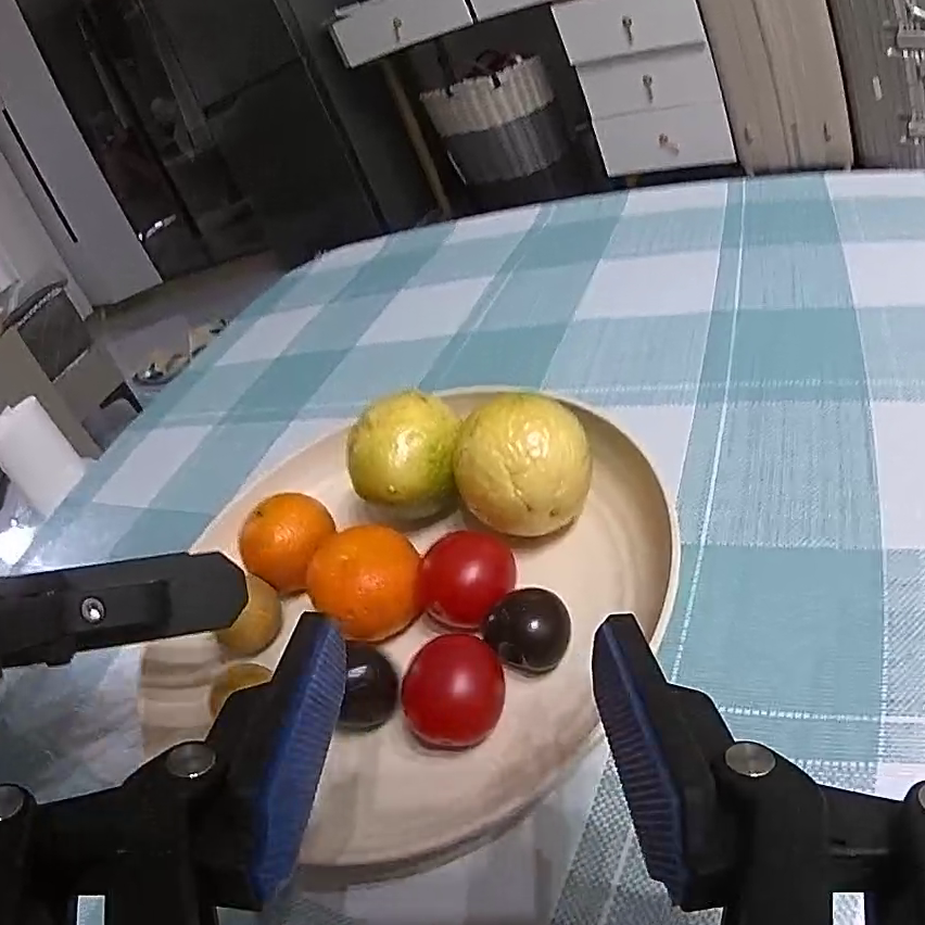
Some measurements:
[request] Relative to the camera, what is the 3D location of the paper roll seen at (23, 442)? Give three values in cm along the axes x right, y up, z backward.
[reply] (-42.9, 2.8, -54.0)
